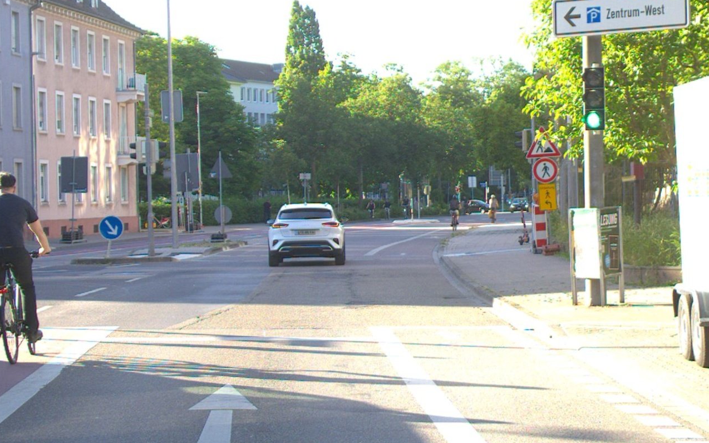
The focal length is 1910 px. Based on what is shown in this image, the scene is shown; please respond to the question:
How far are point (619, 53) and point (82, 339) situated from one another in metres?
8.85

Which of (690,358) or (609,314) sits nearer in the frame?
(690,358)

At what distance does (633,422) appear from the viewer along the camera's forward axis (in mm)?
13700

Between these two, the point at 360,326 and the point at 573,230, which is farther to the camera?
the point at 573,230

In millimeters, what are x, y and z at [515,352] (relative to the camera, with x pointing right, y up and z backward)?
(1686, -1354, -19911)

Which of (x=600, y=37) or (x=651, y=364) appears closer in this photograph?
(x=651, y=364)

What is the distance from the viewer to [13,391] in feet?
52.2

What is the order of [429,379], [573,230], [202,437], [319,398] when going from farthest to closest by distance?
[573,230], [429,379], [319,398], [202,437]

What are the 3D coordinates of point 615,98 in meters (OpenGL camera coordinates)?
(4.14, 1.93, -30.23)

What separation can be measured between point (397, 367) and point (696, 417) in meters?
4.53

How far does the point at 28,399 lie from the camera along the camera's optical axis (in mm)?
15173

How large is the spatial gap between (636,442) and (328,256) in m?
32.0

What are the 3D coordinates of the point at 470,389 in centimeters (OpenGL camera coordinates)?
(97, -140, -1604)

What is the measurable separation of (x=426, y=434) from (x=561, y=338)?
914 cm

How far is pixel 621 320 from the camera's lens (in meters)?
23.0

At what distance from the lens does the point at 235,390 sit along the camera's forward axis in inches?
627

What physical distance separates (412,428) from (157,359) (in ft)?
20.9

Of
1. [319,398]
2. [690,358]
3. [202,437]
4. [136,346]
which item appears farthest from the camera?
[136,346]

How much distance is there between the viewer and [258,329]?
2380 cm

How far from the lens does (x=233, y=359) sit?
62.8ft

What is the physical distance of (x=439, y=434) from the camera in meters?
12.9

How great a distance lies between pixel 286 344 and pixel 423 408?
6.51 metres

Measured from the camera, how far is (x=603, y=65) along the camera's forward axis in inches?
1108
